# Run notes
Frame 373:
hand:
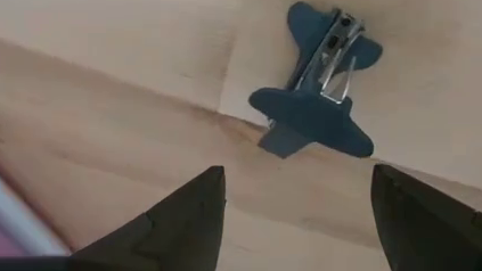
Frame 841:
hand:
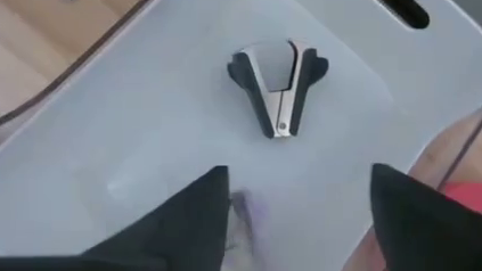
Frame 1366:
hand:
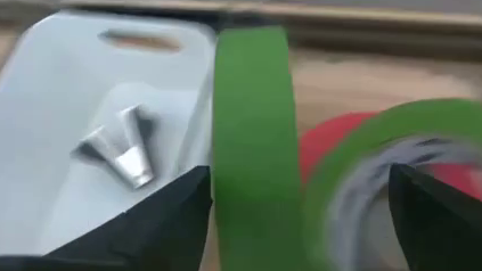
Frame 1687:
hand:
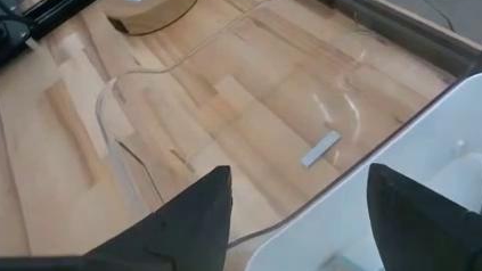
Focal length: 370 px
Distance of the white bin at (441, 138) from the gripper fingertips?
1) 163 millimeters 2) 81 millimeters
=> 1
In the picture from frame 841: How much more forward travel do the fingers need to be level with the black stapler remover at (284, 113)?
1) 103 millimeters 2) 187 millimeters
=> 1
